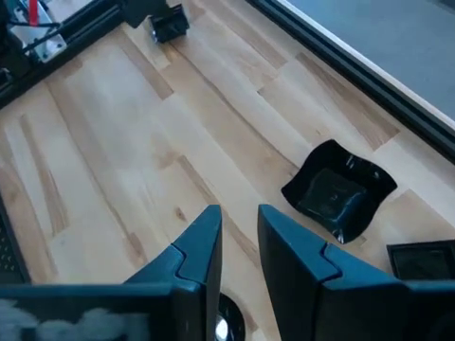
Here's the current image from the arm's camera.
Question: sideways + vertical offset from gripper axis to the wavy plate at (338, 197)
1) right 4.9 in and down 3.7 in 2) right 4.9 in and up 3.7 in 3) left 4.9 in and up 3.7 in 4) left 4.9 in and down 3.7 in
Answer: 1

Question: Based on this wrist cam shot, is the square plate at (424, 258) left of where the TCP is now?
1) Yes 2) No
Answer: 2

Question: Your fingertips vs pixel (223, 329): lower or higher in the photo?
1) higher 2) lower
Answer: 1

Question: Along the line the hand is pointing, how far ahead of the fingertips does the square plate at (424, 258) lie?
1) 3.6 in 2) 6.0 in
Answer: 2

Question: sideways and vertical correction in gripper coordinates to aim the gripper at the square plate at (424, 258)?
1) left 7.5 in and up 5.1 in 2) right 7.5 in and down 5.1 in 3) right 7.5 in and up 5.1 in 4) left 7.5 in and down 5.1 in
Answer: 2

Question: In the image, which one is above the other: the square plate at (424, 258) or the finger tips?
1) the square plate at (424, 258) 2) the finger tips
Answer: 2

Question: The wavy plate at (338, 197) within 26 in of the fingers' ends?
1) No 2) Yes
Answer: 2

